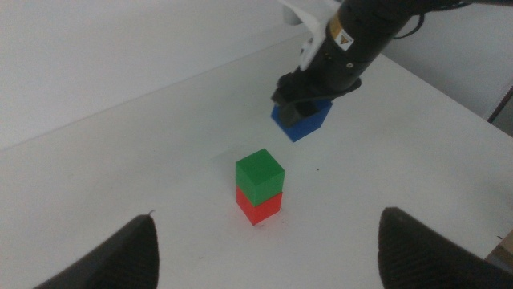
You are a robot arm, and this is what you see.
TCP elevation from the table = 38 centimeters
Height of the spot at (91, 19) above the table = 18 centimeters
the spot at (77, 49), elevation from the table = 14 centimeters
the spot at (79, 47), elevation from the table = 14 centimeters
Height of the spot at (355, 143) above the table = 0 centimeters
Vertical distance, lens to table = 49 centimeters
